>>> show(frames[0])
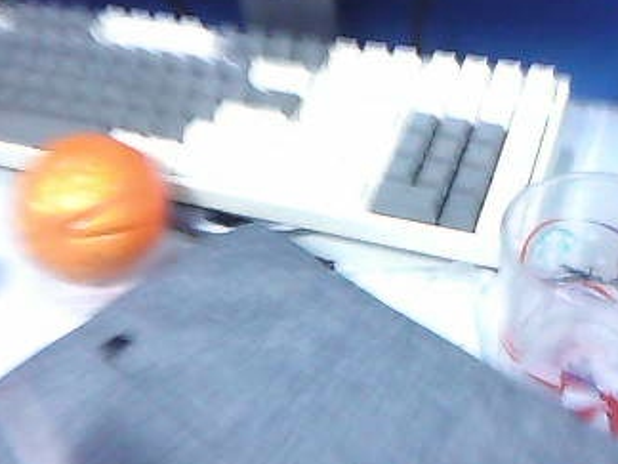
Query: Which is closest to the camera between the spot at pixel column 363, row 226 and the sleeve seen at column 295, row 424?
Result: The sleeve seen at column 295, row 424.
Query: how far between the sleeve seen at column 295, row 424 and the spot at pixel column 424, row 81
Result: Around 23.7 cm.
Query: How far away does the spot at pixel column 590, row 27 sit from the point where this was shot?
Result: Around 52.0 cm.
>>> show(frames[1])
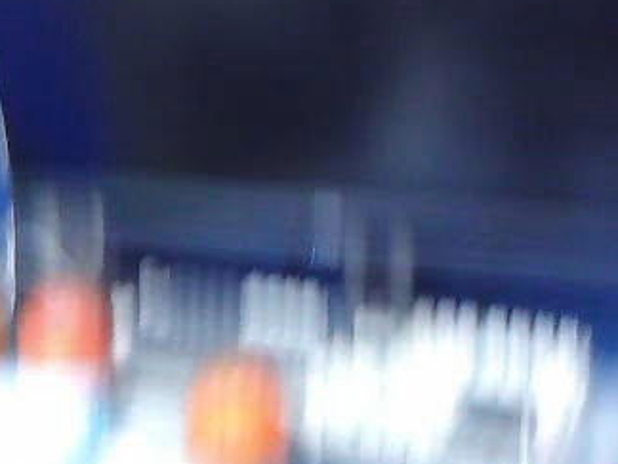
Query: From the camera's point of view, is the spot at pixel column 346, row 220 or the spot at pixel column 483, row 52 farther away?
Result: The spot at pixel column 346, row 220.
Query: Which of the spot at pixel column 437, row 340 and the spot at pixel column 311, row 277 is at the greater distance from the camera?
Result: The spot at pixel column 311, row 277.
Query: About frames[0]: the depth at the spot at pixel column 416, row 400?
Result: Around 34.5 cm.
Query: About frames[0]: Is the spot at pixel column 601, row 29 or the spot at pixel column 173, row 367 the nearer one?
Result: The spot at pixel column 173, row 367.
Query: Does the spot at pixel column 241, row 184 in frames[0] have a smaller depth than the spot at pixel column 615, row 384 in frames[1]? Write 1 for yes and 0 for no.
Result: 1
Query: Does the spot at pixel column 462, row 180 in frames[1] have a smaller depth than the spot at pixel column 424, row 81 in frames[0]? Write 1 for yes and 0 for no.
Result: 0
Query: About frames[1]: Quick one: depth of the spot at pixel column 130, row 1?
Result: Around 67.0 cm.
